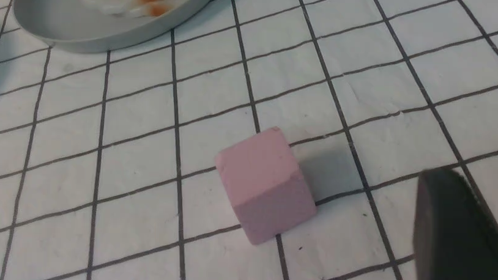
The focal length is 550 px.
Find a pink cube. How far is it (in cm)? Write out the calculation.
Location: (265, 185)
Edge pixels: (243, 140), (286, 230)
Size in pixels = √((286 - 243)² + (230 - 140)²) = 100 px
Physical size ≈ 4.8 cm
Depth = focal length × physical size / size in pixels = 550 × 4.8 / 100 = 26.4 cm
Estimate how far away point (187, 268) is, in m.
0.267
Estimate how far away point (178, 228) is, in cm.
28.4
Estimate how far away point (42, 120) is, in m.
0.367
